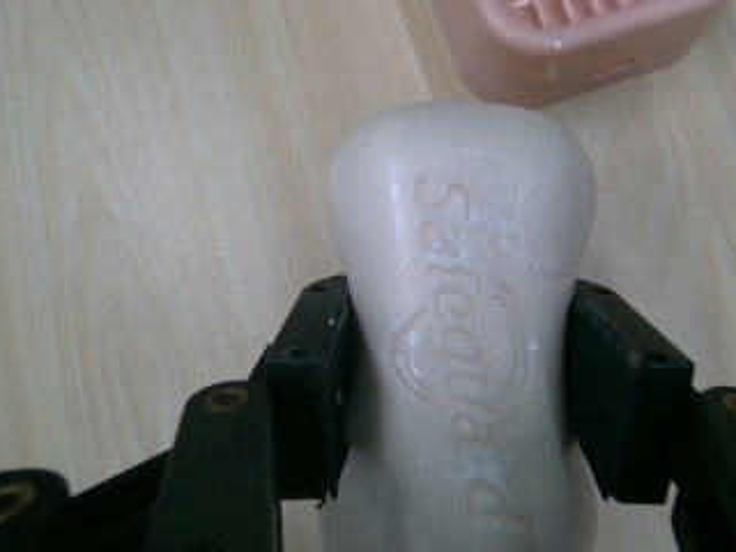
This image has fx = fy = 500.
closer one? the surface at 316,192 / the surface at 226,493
The surface at 226,493.

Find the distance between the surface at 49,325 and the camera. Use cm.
16.6 cm.

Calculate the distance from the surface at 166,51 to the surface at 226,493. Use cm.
16.7 cm.

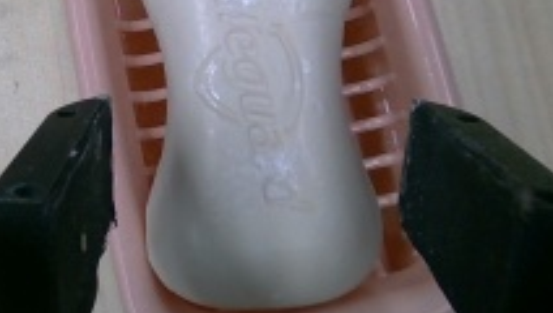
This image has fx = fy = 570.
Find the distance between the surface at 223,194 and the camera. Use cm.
11.5 cm.

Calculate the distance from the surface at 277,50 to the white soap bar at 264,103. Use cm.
1.1 cm.

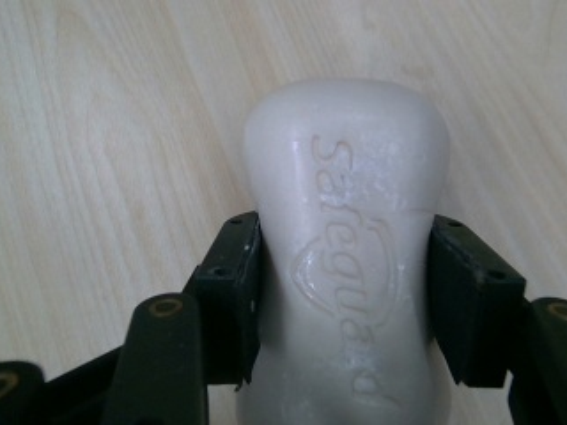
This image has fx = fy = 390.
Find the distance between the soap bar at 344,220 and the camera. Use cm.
7.3 cm.

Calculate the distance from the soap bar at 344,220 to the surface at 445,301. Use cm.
2.6 cm.

